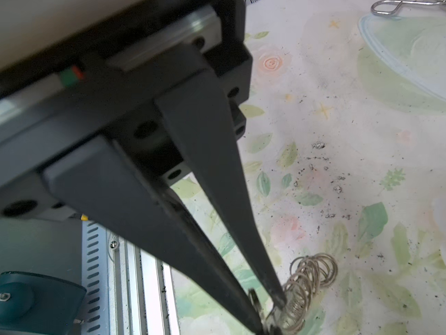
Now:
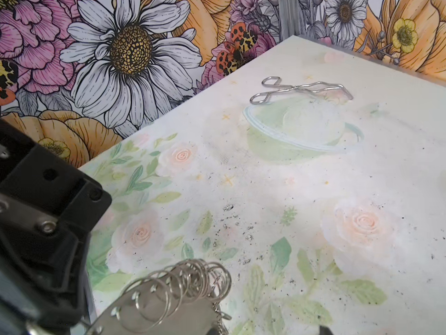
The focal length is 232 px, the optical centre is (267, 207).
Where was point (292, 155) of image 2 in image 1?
[414, 101]
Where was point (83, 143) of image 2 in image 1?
hidden
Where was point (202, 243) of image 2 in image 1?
[281, 178]
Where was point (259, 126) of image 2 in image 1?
[376, 49]
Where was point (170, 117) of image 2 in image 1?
[262, 7]
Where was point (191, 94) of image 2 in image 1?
out of view
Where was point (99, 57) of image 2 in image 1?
out of view
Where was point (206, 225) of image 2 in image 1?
[289, 158]
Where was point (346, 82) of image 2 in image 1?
out of view
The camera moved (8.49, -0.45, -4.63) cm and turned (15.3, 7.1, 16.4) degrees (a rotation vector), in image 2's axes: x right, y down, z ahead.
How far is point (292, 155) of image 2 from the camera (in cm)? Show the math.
Same point in image 1: (414, 101)
Lens distortion: small, but non-square pixels can throw off triangulation
Depth by eye ≈ 43.2 cm
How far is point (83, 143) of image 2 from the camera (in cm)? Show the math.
Same point in image 1: hidden, so can't triangulate
Depth by eye ≈ 57.9 cm
